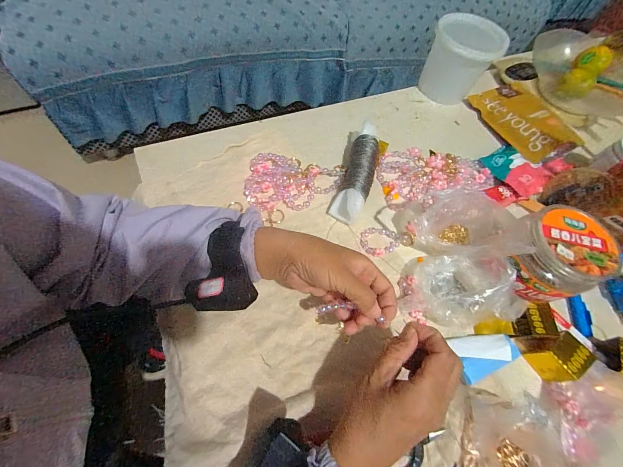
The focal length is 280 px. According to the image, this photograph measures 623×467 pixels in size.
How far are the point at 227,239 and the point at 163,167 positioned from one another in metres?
0.228

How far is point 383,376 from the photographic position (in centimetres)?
25.0

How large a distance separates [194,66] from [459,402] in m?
0.979

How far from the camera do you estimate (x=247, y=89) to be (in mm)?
956

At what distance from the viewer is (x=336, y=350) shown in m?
0.335

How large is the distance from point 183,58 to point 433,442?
99.3 cm

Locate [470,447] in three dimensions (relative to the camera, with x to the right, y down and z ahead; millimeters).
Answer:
(172, 231, 302)

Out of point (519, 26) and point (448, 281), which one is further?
point (519, 26)

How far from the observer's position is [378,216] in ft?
1.437

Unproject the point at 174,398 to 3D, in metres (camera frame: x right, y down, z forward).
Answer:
(-0.155, 0.186, 0.316)

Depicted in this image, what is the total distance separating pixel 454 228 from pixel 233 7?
84.9cm

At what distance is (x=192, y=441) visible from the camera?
28.0cm

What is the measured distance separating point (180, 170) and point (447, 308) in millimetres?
416

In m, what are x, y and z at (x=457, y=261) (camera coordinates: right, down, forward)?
(0.199, 0.038, 0.383)

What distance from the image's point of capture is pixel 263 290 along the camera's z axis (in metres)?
0.361

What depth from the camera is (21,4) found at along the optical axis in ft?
2.218

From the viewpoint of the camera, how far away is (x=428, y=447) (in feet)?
0.988

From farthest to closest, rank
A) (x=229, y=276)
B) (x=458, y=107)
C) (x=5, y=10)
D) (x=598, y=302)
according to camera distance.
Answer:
(x=5, y=10), (x=458, y=107), (x=598, y=302), (x=229, y=276)

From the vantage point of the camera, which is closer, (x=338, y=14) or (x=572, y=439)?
(x=572, y=439)

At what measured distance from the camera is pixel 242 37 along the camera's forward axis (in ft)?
2.709

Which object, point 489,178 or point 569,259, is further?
point 489,178

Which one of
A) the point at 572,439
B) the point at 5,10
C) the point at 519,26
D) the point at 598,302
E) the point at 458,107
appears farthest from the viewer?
the point at 519,26

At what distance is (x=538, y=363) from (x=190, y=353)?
0.420 m
